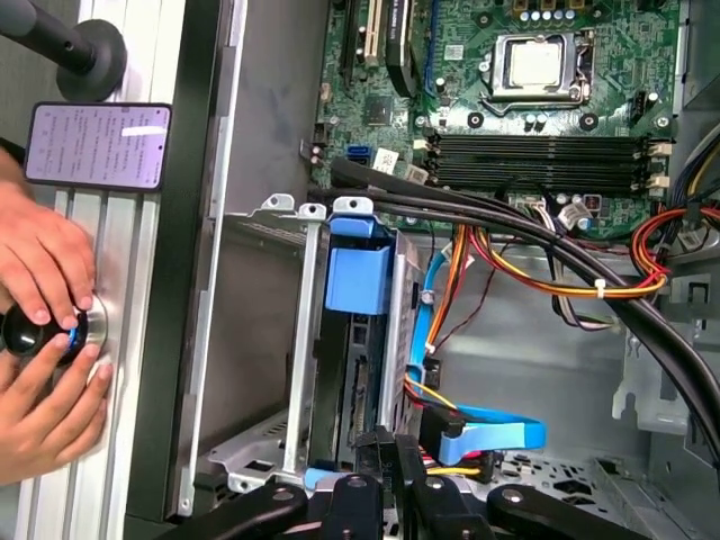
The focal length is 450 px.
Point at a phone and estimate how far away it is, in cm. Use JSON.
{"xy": [99, 145], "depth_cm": 40.5}
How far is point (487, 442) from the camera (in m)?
0.183
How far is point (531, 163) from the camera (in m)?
0.304
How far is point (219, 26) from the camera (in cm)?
19.1
